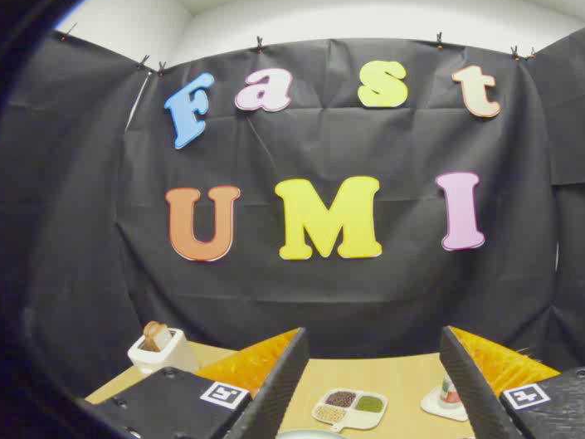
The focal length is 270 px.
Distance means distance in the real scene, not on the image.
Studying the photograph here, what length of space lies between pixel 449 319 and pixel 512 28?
1748mm

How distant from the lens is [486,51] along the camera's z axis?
0.747 metres

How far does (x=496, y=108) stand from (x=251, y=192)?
1025 mm

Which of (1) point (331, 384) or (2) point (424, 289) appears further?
(2) point (424, 289)

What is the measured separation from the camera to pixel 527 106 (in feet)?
2.212

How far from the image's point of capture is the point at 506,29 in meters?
0.699

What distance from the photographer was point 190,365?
60.5 cm

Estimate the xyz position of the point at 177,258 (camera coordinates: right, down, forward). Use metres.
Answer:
(-0.458, 0.166, 0.956)

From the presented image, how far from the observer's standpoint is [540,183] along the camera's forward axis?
25.65 inches

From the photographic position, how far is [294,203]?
0.893m

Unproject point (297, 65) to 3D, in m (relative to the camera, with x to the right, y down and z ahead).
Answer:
(-0.038, -0.707, 0.929)

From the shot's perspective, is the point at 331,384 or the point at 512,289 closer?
the point at 331,384

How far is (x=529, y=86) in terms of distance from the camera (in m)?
0.661

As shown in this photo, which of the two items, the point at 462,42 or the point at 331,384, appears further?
the point at 462,42

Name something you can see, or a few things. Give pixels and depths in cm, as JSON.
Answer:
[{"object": "divided white dish", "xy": [350, 408], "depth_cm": 46.1}, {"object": "small jar", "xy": [448, 400], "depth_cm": 37.1}, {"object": "table", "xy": [402, 373], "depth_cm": 58.8}]

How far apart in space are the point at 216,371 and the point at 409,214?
0.840m

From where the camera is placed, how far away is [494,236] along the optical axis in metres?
0.739

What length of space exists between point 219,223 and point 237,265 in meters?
0.178
